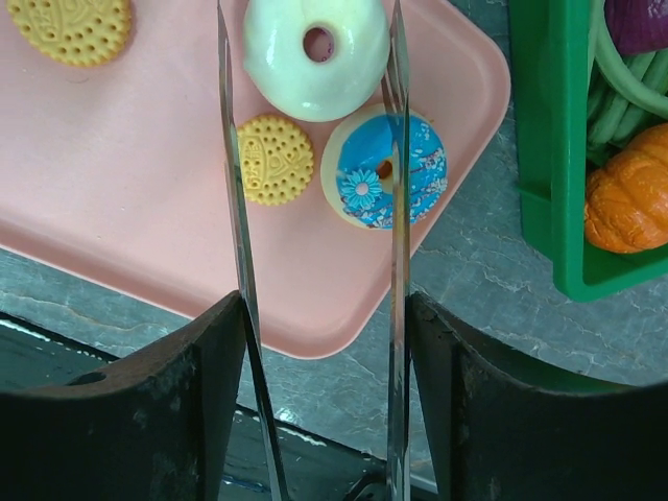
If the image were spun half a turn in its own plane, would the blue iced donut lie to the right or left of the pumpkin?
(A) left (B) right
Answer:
(B) right
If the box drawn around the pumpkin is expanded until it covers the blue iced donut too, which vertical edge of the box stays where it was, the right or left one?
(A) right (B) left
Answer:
(A) right
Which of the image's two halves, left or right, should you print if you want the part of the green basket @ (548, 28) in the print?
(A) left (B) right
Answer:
(B) right
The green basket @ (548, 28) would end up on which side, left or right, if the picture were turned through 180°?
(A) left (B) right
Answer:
(A) left
